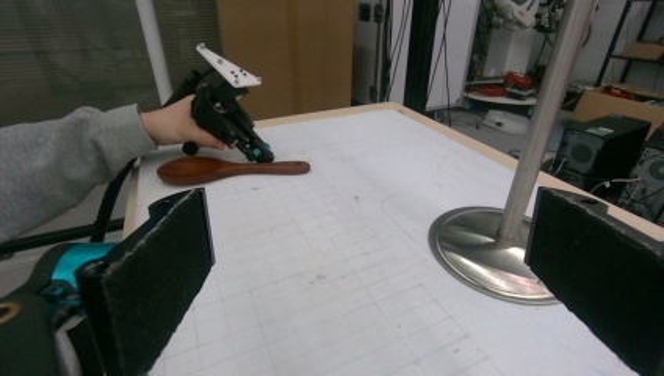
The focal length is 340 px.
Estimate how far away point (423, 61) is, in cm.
149.5
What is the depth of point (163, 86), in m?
2.430
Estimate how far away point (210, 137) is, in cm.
48.5
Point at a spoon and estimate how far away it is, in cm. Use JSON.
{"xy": [227, 166], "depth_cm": 49.7}
